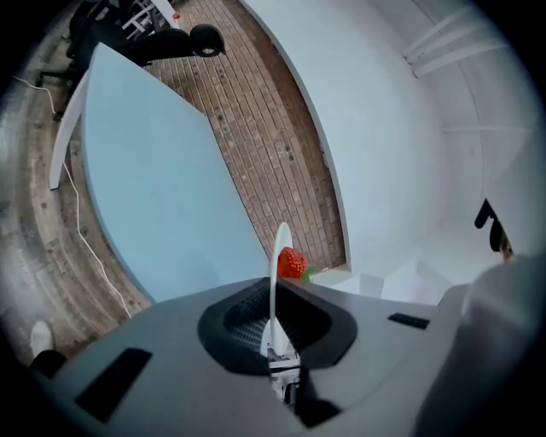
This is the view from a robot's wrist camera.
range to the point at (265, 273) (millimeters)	841
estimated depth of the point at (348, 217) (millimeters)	839
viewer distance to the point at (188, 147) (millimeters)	431
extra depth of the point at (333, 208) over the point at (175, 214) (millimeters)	663
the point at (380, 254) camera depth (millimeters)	973
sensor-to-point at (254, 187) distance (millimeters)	884
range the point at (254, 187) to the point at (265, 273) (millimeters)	604
